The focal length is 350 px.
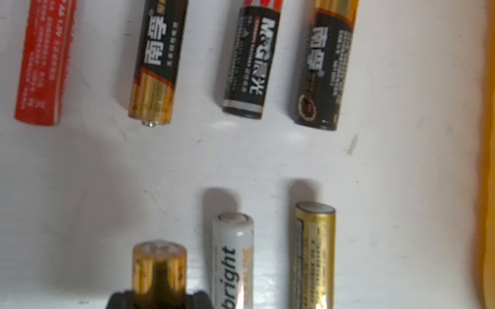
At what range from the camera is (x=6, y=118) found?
0.097 m

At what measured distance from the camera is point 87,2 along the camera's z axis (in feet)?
0.333

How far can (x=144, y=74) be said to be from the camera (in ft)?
0.334

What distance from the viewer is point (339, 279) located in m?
0.153

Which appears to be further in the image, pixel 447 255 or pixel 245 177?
pixel 447 255

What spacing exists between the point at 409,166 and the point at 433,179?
0.45 inches

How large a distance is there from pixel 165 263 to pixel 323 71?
0.255 feet

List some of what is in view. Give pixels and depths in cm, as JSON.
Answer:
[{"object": "white battery", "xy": [232, 266], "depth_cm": 12.2}]

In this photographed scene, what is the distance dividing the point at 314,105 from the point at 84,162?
0.260ft

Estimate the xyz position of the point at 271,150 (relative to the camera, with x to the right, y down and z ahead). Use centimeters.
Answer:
(0.7, -0.2, 13.5)

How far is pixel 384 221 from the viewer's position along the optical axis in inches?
6.17

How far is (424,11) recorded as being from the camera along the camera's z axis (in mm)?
149

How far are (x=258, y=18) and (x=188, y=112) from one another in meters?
0.037

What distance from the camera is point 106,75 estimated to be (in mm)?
108

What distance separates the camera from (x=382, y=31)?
0.472 ft

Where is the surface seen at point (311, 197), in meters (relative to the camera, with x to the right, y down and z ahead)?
(0.022, 0.014, 0.144)

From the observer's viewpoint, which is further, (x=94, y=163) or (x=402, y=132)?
(x=402, y=132)

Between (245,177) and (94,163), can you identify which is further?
(245,177)
